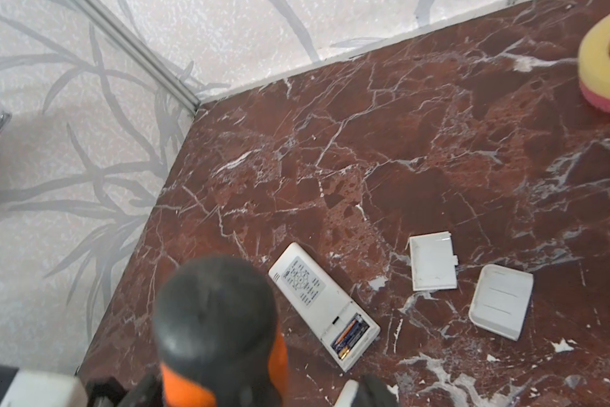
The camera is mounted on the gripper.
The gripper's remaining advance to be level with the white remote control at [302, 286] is two hundred seventy-three millimetres.
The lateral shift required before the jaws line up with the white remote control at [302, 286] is sixty-three millimetres to the right.
